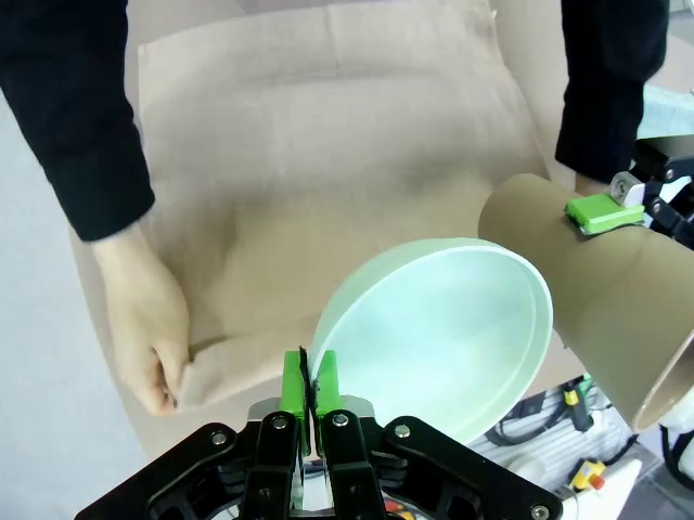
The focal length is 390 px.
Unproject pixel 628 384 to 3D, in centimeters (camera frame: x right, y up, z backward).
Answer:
(11.5, -4.8, -12.6)

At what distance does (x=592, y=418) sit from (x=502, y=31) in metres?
0.831

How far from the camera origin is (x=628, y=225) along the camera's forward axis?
158 mm

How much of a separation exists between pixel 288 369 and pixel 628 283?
0.467ft

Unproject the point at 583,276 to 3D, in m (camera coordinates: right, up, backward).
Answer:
(0.109, -0.005, -0.159)

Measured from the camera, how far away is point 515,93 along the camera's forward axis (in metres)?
0.421

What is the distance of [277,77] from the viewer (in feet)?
1.193

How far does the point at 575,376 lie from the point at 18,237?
0.856 metres

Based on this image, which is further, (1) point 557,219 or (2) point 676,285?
(1) point 557,219

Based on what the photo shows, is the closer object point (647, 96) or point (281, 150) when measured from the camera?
point (281, 150)

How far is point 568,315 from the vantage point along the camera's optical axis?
0.165m

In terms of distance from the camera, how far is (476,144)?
42.3 cm

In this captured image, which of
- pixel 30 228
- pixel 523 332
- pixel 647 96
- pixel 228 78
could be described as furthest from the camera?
pixel 647 96

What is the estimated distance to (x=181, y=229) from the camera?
1.223ft

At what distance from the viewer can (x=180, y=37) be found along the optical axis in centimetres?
33.1

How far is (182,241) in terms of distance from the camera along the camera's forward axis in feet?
1.234

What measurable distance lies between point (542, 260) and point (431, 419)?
100 millimetres

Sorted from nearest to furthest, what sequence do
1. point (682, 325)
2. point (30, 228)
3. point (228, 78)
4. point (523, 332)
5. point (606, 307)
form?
point (682, 325) < point (606, 307) < point (523, 332) < point (228, 78) < point (30, 228)

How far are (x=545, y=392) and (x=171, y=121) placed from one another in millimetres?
828

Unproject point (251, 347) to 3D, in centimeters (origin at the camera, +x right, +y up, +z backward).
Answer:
(-10.1, -8.6, -40.5)

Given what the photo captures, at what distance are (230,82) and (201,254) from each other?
177 millimetres

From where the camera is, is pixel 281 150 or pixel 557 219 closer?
pixel 557 219

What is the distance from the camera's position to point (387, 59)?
382 mm
